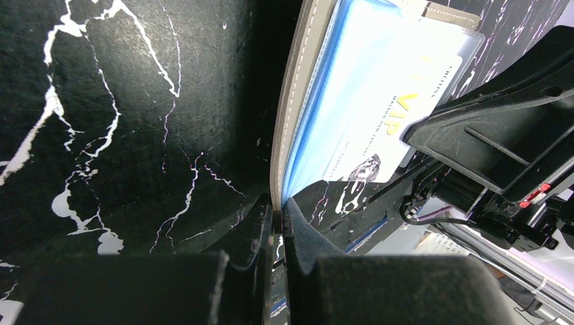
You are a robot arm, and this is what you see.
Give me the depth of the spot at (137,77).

~8.3 cm.

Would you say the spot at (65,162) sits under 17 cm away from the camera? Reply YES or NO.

YES.

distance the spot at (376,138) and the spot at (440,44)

~5.5 cm.

